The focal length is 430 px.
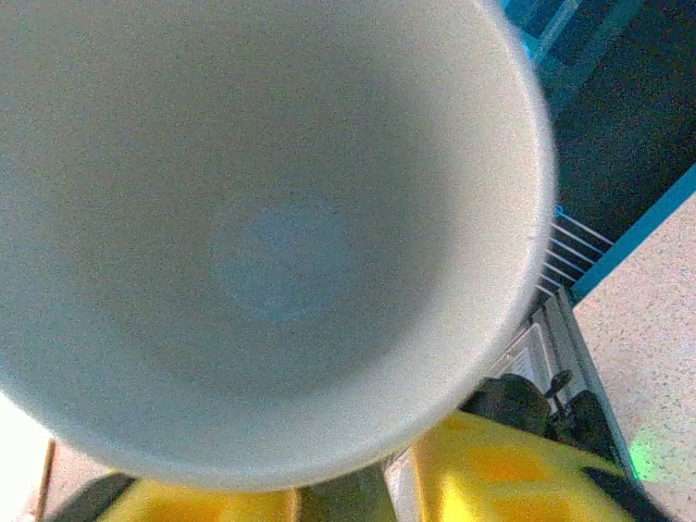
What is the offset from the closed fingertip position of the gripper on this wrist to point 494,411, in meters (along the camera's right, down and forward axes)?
(0.122, 0.090, 0.268)

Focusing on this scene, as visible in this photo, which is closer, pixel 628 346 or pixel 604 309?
pixel 628 346

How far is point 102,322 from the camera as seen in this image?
6.7 cm

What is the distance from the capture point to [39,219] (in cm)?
6.3

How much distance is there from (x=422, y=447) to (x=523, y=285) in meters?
0.040

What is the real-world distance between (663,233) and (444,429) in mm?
548

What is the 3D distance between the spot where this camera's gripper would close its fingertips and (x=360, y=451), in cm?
4.8

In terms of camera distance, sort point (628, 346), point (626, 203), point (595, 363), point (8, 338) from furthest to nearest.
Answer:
1. point (626, 203)
2. point (595, 363)
3. point (628, 346)
4. point (8, 338)

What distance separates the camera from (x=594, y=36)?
1.603 feet

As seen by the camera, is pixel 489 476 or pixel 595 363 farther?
pixel 595 363

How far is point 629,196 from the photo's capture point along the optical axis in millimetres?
561

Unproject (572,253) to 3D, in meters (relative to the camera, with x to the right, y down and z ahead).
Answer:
(0.323, -0.017, 0.613)

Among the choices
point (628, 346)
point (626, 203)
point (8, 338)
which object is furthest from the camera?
point (626, 203)

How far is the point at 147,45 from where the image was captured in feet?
0.247

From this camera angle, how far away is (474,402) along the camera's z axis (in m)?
0.382

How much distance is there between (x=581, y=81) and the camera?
512 millimetres

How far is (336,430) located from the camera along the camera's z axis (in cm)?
5.3

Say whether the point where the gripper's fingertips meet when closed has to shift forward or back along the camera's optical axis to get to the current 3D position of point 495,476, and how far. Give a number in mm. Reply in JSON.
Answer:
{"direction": "back", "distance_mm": 21}

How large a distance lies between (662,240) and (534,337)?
0.217 m

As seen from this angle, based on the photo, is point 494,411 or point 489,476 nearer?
point 489,476

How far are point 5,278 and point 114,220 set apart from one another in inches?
0.97

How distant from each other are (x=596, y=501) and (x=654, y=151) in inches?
24.28

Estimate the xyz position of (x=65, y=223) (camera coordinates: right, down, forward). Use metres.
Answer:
(-0.045, -0.007, 0.067)

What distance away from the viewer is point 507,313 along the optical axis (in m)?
0.054

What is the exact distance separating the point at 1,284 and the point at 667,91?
2.120 feet

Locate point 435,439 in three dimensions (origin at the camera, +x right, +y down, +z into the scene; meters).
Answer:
(0.015, 0.030, 0.073)

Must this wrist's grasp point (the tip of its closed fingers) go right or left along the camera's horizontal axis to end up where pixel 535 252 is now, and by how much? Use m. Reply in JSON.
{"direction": "right", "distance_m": 0.023}
